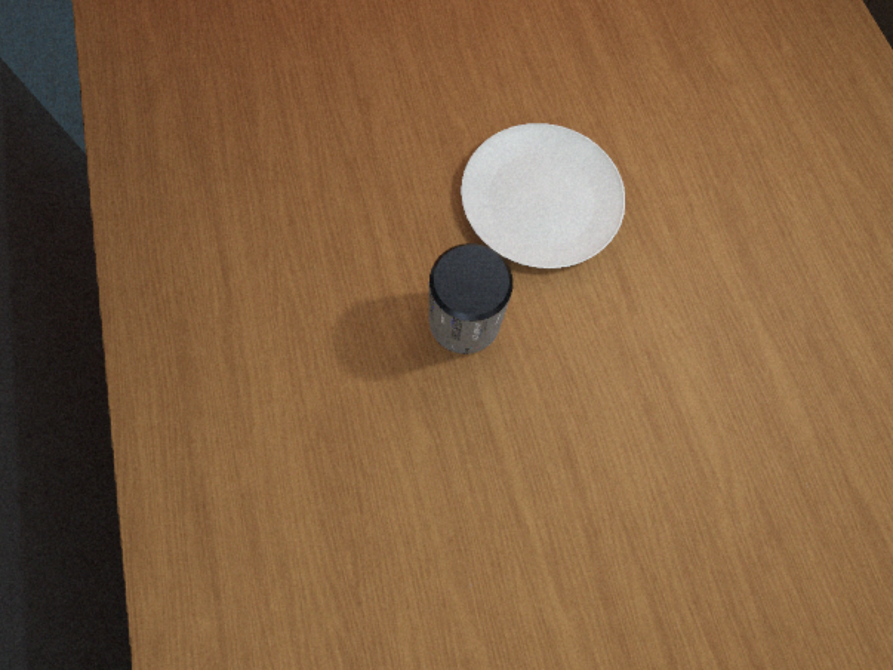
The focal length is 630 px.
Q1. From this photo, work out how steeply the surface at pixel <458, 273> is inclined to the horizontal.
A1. 0°.

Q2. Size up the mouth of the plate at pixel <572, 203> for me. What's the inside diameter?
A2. 0.18 m.

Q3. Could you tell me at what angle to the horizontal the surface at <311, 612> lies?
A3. 0°.

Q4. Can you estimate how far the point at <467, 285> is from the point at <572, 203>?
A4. 0.22 m.

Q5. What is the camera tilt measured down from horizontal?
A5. 72°.

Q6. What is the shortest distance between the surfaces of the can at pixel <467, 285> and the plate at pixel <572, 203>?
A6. 0.04 m.

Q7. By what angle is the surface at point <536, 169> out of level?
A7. 0°.

